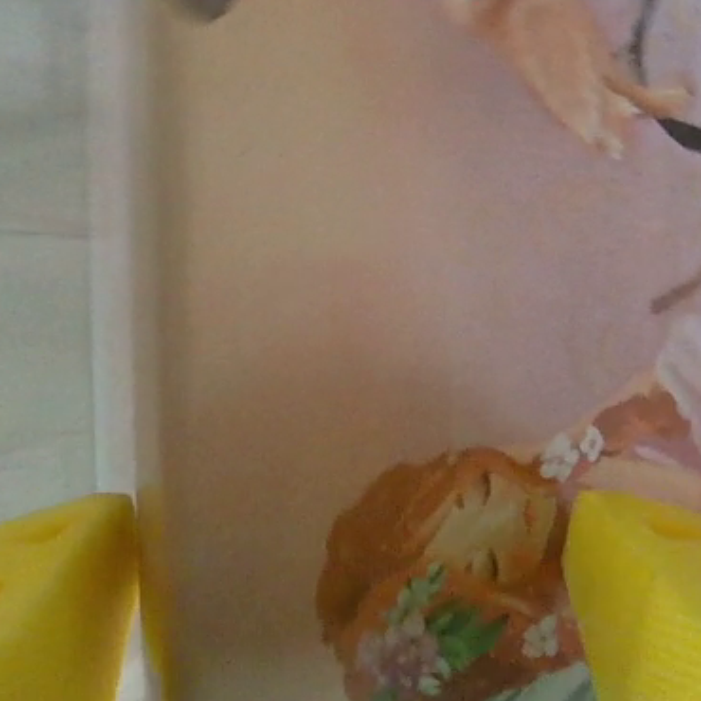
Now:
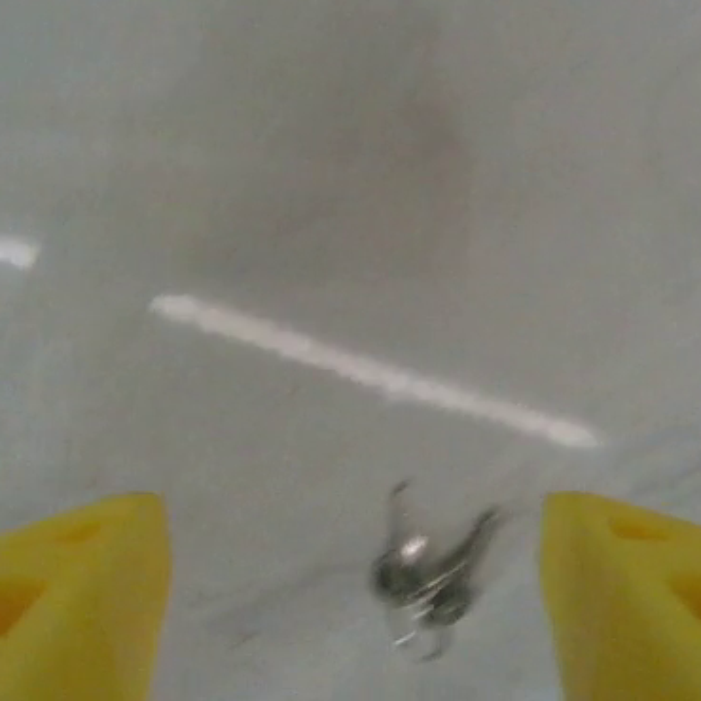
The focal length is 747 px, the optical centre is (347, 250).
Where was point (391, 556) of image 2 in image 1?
out of view
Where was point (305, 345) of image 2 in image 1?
out of view
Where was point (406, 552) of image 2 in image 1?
out of view
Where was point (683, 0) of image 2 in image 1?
out of view
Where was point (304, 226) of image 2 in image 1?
out of view
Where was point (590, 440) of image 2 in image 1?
out of view
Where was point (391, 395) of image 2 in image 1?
out of view
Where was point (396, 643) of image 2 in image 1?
out of view
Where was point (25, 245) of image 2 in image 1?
out of view
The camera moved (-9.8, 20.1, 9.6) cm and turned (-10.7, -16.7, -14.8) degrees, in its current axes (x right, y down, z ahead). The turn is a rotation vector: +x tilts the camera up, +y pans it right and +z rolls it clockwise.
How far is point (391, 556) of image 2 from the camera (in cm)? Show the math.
In image 1: out of view, so can't triangulate
Estimated depth ≈ 15.8 cm
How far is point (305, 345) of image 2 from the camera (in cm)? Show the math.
In image 1: out of view, so can't triangulate
Estimated depth ≈ 13.8 cm
